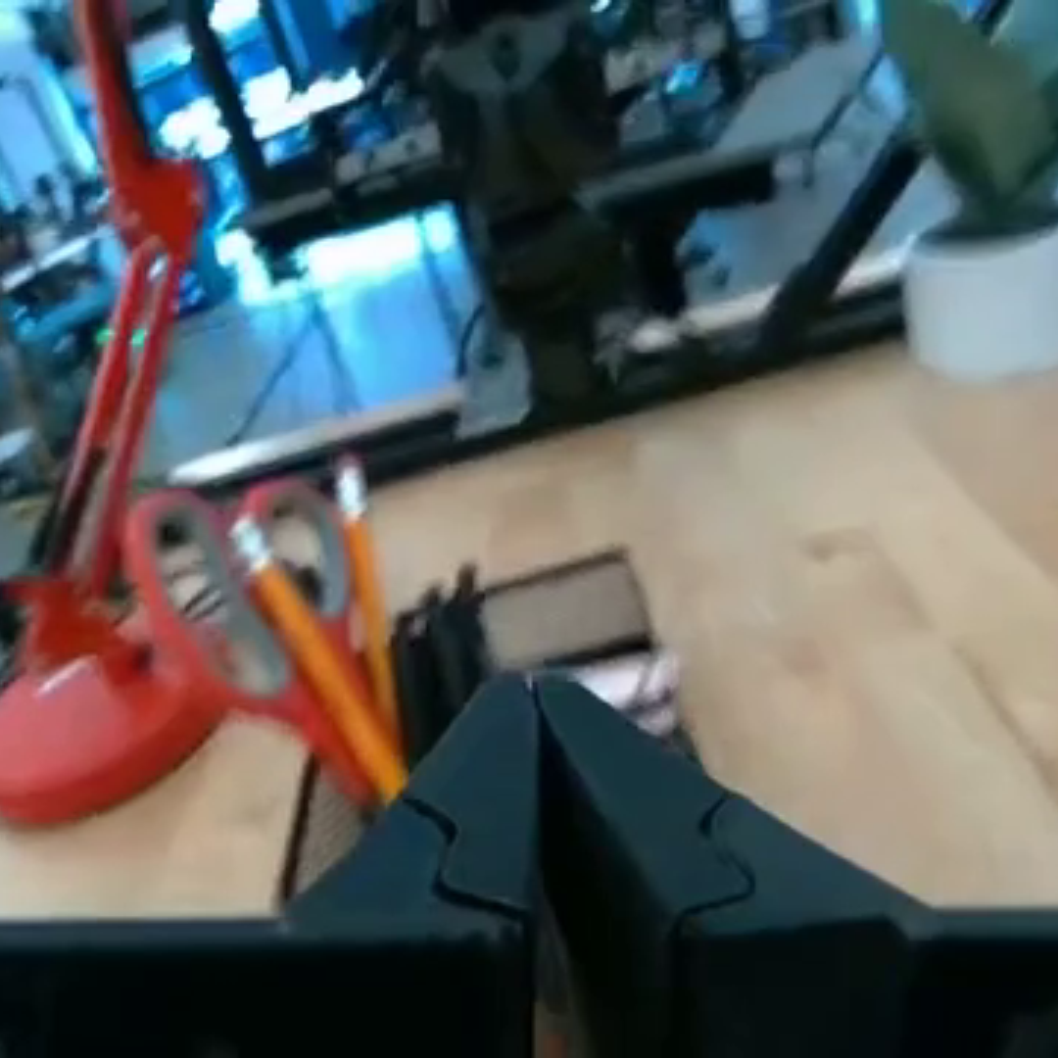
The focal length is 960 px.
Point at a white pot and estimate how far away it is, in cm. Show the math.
Location: (1009, 295)
Edges: (998, 242), (1029, 371)
Span in pixels = √((1029 − 998)² + (371 − 242)²) = 133 px
Physical span ≈ 7.2 cm
Depth = focal length × physical span ÷ span in pixels = 960 × 7.2 ÷ 133 = 52.0 cm
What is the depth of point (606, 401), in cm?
64.2
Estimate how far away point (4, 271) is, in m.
4.324
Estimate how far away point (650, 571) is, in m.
0.473
